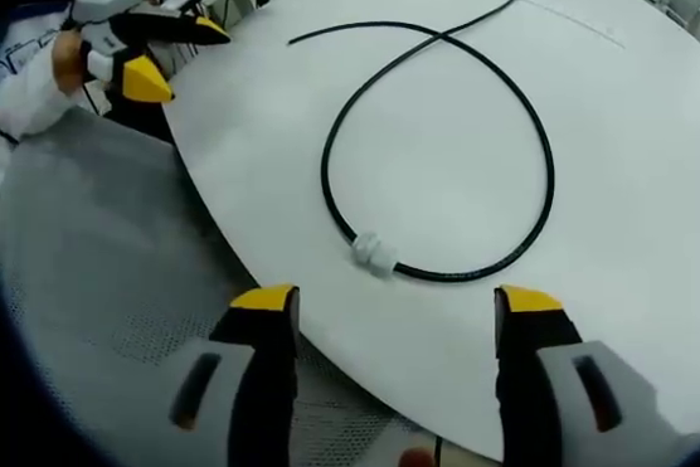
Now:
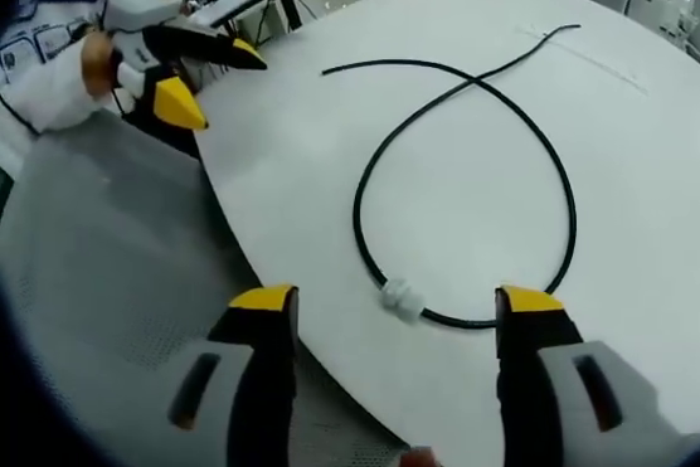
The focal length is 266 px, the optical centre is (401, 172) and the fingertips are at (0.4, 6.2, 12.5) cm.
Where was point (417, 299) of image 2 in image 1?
[389, 253]
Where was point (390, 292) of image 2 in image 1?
[361, 247]
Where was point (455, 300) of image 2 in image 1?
[429, 253]
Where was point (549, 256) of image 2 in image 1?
[525, 211]
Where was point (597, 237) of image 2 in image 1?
[576, 192]
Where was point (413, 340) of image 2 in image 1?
[389, 297]
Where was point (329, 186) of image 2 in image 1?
[298, 151]
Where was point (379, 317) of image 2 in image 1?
[352, 275]
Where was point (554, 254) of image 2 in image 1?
[531, 209]
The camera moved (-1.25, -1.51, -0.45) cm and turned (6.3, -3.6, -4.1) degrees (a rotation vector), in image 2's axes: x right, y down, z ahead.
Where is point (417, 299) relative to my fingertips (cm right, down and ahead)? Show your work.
In image 1: (389, 253)
Lens distortion: too large to triangulate
Estimated depth ≈ 17.8 cm
Right of the camera ≈ 1.2 cm
Down from the camera ≈ 9.3 cm
Offset = (right, down, depth) − fingertips = (1.2, 9.3, 17.8) − (0.4, 6.2, 12.5) = (0.8, 3.1, 5.3) cm
Would closing now pinch that exact spot? no
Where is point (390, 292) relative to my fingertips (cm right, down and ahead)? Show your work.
In image 1: (361, 247)
Lens distortion: too large to triangulate
Estimated depth ≈ 17.6 cm
Right of the camera ≈ -0.7 cm
Down from the camera ≈ 8.6 cm
Offset = (right, down, depth) − fingertips = (-0.7, 8.6, 17.6) − (0.4, 6.2, 12.5) = (-1.1, 2.4, 5.1) cm
Would closing now pinch that exact spot? no
